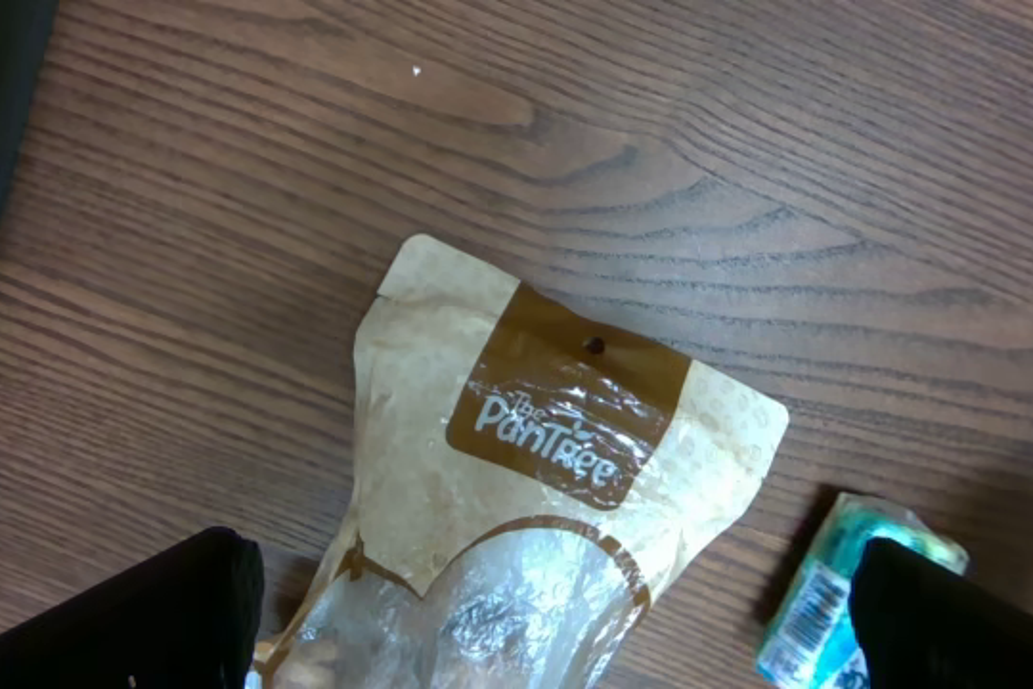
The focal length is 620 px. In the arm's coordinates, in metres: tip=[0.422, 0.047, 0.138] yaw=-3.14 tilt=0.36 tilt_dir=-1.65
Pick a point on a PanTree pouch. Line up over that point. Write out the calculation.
PanTree pouch: pixel (563, 450)
Going straight down, the gripper lands at: (539, 410)
Error right in the image ≈ 0.009 m
Error up in the image ≈ -0.015 m
Image right, in the arm's axes = (cos(yaw), sin(yaw)) = (cos(-3.14), sin(-3.14)) = (-1.000, -0.002)
Image up, in the arm's axes = (-sin(yaw), cos(yaw)) = (0.002, -1.000)
Move = error right · image right + error up · image up = 0.009 · (-1.000, -0.002) + (-0.015) · (0.002, -1.000) = (-0.009, 0.015) m
Target = tip + move = (0.422, 0.047) + (-0.009, 0.015) = (0.413, 0.062) m
Distance to move = √((-0.009)² + 0.015²) = 0.017 m
Lined up before moving (within 0.02 m)? 0.017 < 0.02, so yes
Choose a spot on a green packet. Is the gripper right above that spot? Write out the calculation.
Green packet: pixel (810, 657)
Going straight down, the gripper lands at: (539, 410)
Error right in the image ≈ 0.099 m
Error up in the image ≈ -0.090 m
Image right, in the arm's axes = (cos(yaw), sin(yaw)) = (cos(-3.14), sin(-3.14)) = (-1.000, -0.002)
Image up, in the arm's axes = (-sin(yaw), cos(yaw)) = (0.002, -1.000)
Move = error right · image right + error up · image up = 0.099 · (-1.000, -0.002) + (-0.090) · (0.002, -1.000) = (-0.099, 0.090) m
Target = tip + move = (0.422, 0.047) + (-0.099, 0.090) = (0.323, 0.137) m
Distance to move = √((-0.099)² + 0.090²) = 0.134 m
Lined up (within 0.02 m)? 0.134 ≥ 0.02, so no
